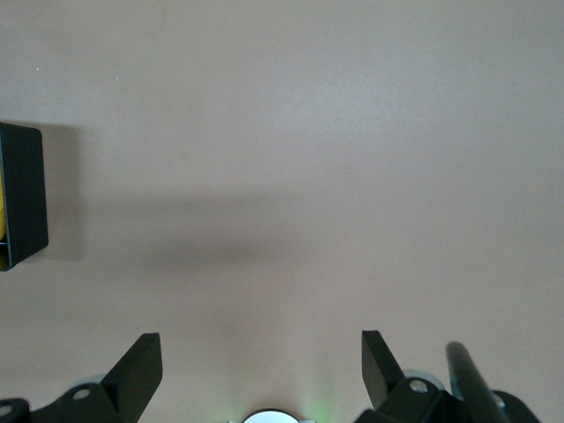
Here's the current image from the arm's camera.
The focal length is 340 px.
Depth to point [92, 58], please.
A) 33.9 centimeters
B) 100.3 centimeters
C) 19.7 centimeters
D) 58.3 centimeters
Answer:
D
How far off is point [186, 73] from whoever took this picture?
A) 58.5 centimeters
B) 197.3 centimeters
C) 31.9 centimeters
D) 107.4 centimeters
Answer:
A
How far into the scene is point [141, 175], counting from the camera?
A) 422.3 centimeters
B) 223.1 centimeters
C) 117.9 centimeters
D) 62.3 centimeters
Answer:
D
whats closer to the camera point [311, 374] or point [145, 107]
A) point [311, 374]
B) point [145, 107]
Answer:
B
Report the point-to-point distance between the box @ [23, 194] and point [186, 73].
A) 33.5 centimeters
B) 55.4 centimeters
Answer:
A
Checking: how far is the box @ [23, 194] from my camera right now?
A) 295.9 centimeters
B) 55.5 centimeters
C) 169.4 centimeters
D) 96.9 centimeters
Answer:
B
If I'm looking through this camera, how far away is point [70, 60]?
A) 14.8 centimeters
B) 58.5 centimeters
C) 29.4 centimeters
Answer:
B
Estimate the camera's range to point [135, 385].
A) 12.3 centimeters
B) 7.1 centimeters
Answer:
A
